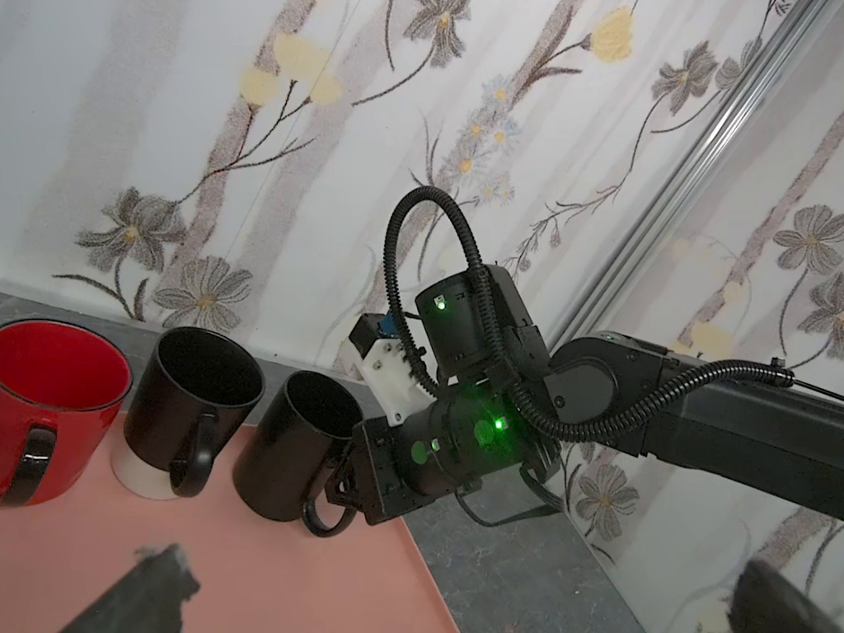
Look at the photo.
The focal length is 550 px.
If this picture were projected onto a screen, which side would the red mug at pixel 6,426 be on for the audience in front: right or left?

left

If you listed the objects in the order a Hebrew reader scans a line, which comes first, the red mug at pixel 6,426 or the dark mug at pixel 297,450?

the dark mug

